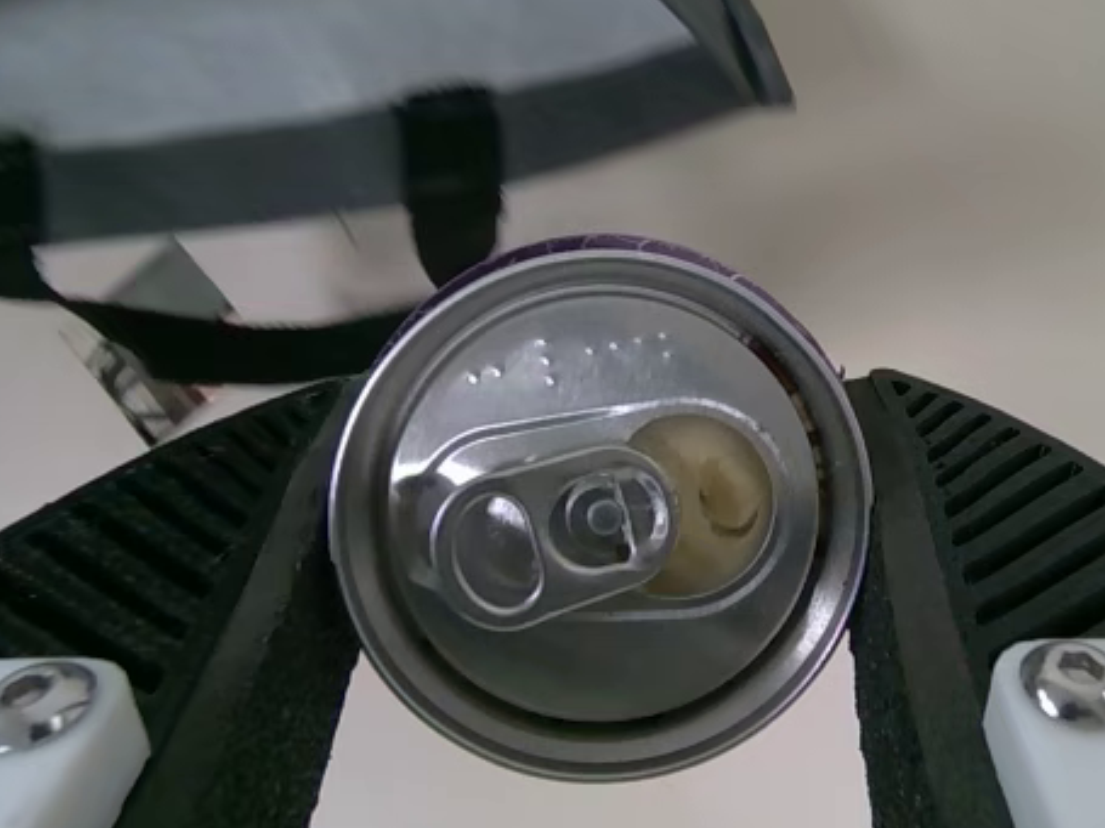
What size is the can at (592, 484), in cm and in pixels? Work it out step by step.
True size ≈ 5.5 cm
Endpoints: (515, 254), (686, 766)
Apparent size = √((686 − 515)² + (766 − 254)²) = 540 px
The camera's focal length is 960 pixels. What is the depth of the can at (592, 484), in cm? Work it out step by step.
Distance = focal length × true size / apparent size = 960 × 5.5 / 540 = 9.8 cm
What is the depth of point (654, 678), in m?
0.097
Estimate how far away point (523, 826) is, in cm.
32.9
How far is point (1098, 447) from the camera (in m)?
0.349
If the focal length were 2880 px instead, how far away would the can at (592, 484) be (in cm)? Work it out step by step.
Distance = focal length × true size / apparent size = 2880 × 5.5 / 540 = 29.3 cm
